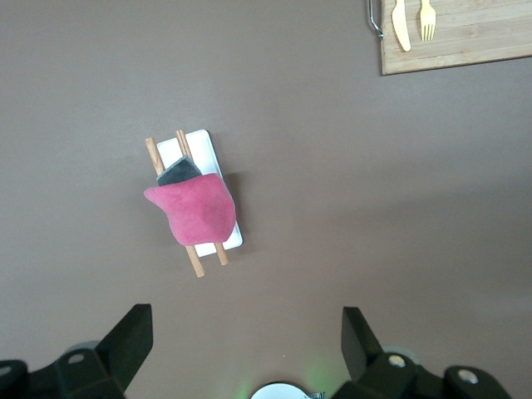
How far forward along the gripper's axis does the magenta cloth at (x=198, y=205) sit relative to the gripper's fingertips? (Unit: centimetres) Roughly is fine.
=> 30 cm.
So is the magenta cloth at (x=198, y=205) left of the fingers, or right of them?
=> Left.
